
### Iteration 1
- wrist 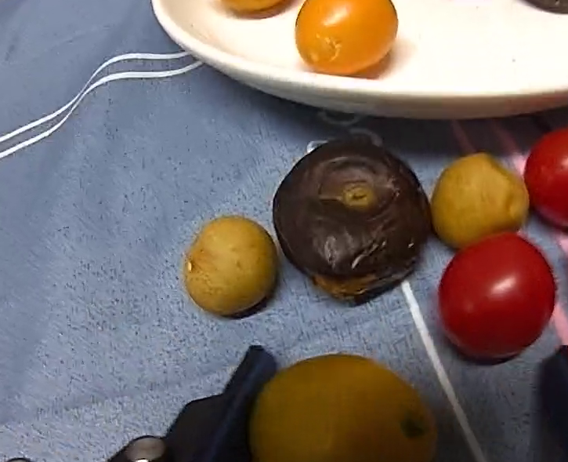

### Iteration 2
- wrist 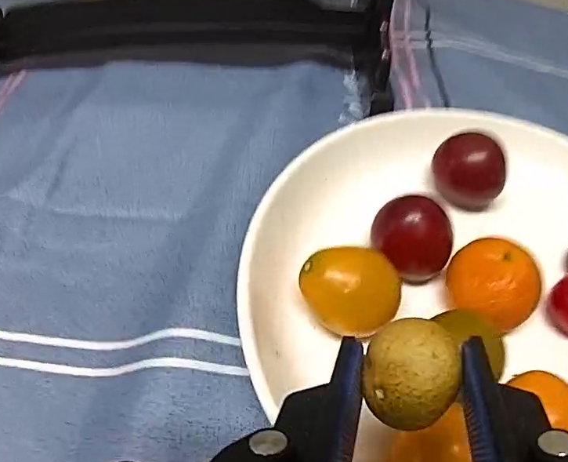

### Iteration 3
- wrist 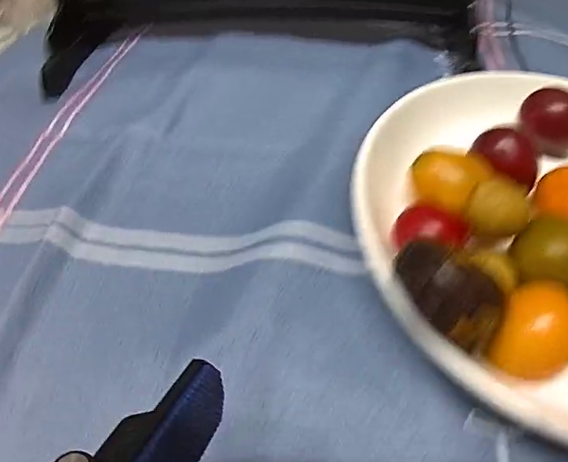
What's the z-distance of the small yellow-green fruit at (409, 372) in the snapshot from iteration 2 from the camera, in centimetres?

10.4 centimetres.

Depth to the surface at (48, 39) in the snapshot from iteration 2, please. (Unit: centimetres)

32.3 centimetres.

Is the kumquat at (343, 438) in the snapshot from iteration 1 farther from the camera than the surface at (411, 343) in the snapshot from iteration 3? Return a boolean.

False

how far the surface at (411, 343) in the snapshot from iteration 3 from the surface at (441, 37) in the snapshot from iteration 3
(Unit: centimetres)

30.6 centimetres.

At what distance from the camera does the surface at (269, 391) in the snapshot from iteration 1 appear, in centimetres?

9.7 centimetres.

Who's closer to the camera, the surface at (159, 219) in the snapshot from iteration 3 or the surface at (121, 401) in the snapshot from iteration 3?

The surface at (121, 401) in the snapshot from iteration 3.

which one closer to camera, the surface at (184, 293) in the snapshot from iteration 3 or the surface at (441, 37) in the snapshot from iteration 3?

The surface at (184, 293) in the snapshot from iteration 3.

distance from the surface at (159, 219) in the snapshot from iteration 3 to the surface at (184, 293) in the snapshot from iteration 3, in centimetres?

5.2 centimetres.

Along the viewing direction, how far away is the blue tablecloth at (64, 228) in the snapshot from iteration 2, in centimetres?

24.7 centimetres.

